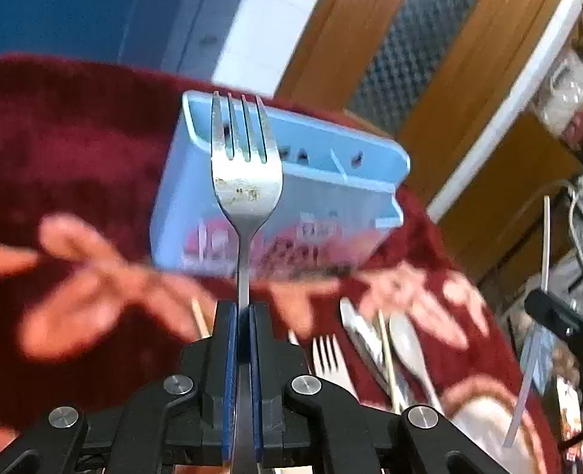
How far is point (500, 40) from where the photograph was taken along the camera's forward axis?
1.168 m

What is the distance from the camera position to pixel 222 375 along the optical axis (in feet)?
0.266

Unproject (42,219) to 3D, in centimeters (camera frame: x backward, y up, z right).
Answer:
(-23.3, 1.1, -18.5)

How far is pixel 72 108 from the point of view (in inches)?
12.51

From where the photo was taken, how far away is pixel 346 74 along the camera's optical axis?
1.424m

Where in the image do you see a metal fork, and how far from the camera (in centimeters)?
[246,188], 12.2 centimeters

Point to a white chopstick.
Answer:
[525, 389]

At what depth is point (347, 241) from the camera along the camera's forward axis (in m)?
0.285

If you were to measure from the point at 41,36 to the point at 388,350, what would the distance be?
726 millimetres

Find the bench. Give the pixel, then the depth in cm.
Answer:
[13,163], 23.7 cm

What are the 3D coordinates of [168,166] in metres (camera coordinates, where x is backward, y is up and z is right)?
(-0.235, 0.047, -0.082)

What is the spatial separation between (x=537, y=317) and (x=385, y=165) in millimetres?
182

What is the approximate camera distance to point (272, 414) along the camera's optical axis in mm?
72

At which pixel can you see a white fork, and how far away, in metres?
(329, 356), 0.250 metres

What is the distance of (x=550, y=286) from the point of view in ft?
1.957

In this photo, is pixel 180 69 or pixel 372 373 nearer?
pixel 372 373

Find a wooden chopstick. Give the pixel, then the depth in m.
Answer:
(386, 355), 0.269 m

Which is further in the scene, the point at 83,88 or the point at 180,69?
the point at 180,69

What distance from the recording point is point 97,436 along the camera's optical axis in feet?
0.200

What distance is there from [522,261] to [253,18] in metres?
1.341

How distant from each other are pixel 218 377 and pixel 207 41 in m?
1.428

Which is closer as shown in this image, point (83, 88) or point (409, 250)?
point (83, 88)

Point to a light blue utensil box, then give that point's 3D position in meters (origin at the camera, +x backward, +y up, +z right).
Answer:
[314,195], at (-0.229, 0.026, 0.014)
